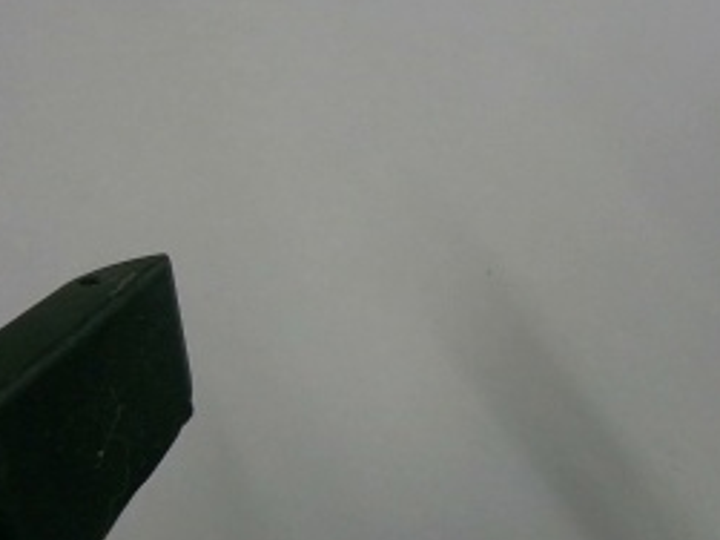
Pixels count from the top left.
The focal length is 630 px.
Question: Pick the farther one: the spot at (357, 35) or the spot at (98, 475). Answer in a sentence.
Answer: The spot at (357, 35) is further away.

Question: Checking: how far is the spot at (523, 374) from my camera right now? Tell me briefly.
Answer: 16.5 cm.

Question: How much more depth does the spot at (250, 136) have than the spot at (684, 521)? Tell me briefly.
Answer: 6.6 cm behind.

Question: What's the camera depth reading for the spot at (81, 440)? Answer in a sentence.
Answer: The camera is 7.1 cm from the spot at (81, 440).

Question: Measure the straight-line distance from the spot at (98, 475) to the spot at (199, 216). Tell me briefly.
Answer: About 13.6 cm, straight-line.

